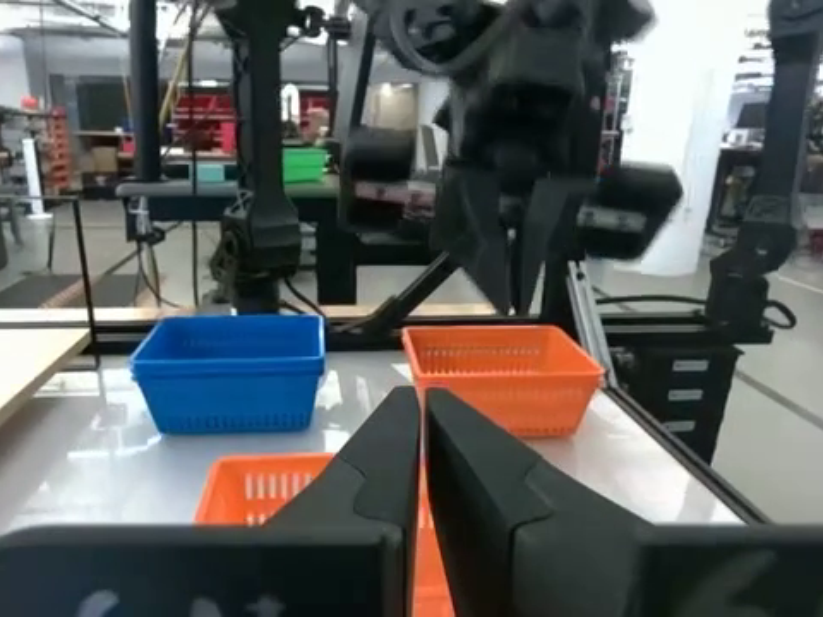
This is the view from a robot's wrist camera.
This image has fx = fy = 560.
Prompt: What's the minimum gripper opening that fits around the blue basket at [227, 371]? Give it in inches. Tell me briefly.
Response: About 6 inches across.

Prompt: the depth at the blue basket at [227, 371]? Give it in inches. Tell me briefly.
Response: Depth: 17 inches.

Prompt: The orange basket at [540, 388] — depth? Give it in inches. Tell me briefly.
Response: That's 17 inches.

